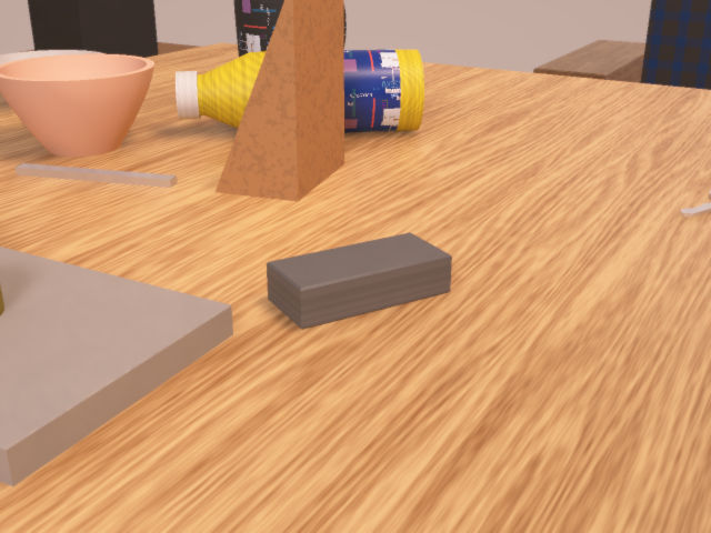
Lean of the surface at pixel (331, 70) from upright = 0°
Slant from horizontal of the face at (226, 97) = 84°
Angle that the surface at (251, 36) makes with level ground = 88°
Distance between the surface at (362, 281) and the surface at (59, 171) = 234 millimeters
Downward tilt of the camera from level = 23°
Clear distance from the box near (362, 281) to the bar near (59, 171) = 153 millimeters
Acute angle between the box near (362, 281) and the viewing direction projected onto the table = 60°
